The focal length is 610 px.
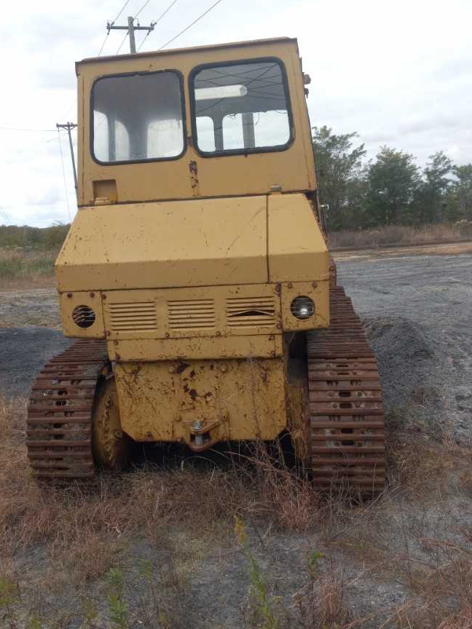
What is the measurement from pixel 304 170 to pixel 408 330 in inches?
124

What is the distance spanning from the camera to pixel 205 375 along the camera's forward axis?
11.8 feet

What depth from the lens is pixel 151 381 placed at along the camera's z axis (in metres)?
3.63

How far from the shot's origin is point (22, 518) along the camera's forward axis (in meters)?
3.59

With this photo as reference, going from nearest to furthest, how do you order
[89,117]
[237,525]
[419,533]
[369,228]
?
[237,525] < [419,533] < [89,117] < [369,228]

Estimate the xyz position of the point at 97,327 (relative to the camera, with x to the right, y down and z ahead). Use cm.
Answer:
(-80, 7, 353)

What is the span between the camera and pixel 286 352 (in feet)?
12.3

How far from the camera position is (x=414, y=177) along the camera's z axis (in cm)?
3442

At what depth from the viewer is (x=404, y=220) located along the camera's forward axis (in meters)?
34.2

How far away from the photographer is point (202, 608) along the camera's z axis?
108 inches

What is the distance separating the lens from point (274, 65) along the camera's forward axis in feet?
14.4

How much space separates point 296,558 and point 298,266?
1.52 metres

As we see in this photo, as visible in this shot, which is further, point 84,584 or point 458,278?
point 458,278

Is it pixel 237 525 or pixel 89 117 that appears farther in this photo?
pixel 89 117

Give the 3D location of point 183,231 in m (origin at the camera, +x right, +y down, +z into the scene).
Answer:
(-0.31, -0.49, 3.61)

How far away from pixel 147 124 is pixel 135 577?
10.0 feet

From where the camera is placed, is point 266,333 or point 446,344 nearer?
point 266,333

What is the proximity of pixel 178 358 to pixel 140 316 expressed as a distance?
32 centimetres

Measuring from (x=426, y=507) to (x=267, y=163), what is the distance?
2446 millimetres

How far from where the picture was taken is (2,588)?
92.2 inches

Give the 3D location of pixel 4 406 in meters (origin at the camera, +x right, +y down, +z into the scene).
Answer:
(-2.19, 0.87, 5.78)

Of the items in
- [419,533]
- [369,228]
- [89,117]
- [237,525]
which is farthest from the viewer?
[369,228]

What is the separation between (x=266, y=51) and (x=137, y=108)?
3.35 feet
